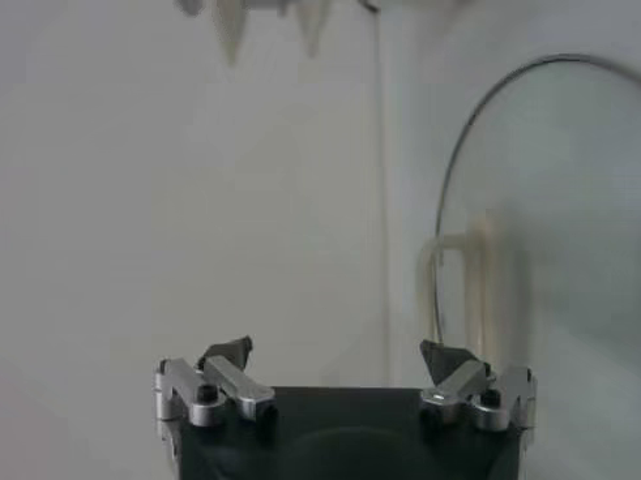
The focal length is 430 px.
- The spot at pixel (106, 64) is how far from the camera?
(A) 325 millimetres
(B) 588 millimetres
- (B) 588 millimetres
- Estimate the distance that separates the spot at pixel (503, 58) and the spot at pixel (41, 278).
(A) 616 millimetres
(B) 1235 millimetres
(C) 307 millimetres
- (A) 616 millimetres
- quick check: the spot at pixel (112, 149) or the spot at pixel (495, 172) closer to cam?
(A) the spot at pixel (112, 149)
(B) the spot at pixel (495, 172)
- (B) the spot at pixel (495, 172)
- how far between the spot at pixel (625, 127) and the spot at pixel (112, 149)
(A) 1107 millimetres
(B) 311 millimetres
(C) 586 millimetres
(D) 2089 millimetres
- (C) 586 millimetres
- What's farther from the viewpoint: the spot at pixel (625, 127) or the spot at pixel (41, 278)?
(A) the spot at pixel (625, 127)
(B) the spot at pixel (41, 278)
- (B) the spot at pixel (41, 278)
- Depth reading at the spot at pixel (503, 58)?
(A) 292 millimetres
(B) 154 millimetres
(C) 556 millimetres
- (A) 292 millimetres
